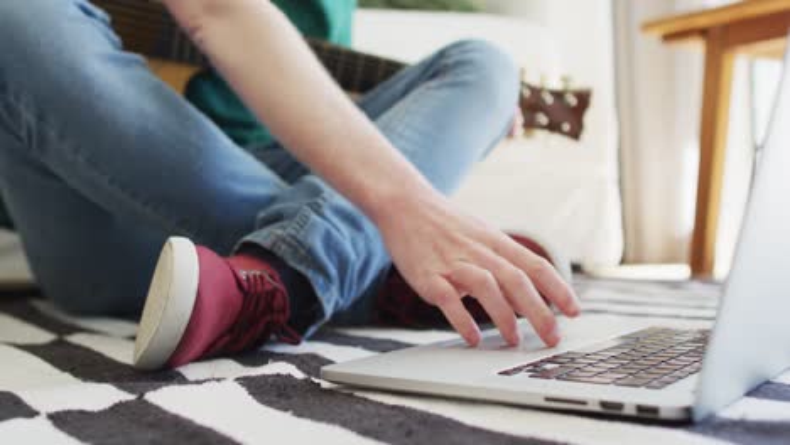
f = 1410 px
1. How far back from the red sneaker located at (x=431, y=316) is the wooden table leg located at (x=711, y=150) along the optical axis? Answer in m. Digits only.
1.3
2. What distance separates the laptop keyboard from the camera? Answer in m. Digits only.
1.1
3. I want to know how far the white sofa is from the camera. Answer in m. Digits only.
2.6
